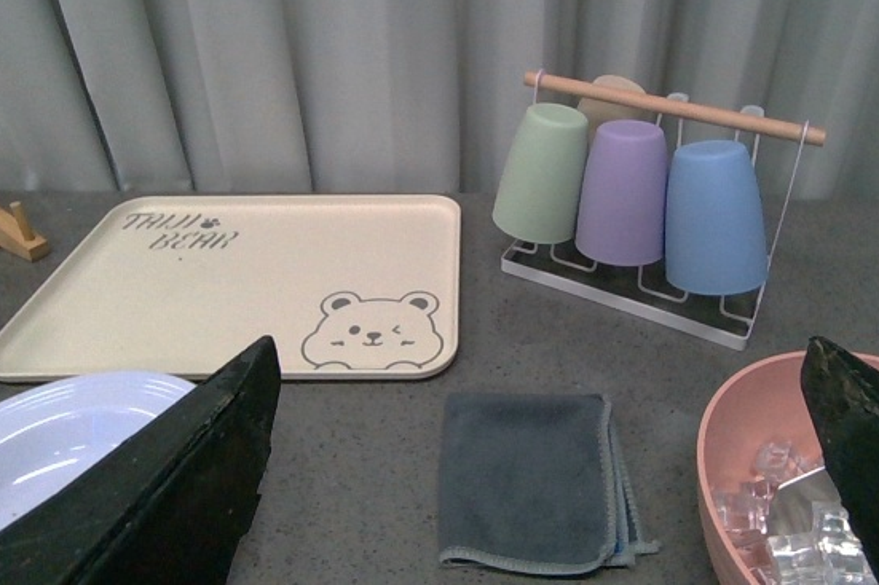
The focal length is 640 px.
<question>Give the lateral move that would center the gripper on the grey cloth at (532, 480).
A. right by 0.03 m B. left by 0.03 m</question>
<answer>A. right by 0.03 m</answer>
<question>How far are the tips of the gripper jaws from the cup rack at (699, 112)?
A. 0.92 m B. 0.45 m C. 1.87 m D. 0.22 m</question>
<answer>B. 0.45 m</answer>
<question>Tell me how much farther the gripper must advance to line up with the grey cloth.
A. 0.19 m B. 0.34 m</question>
<answer>A. 0.19 m</answer>
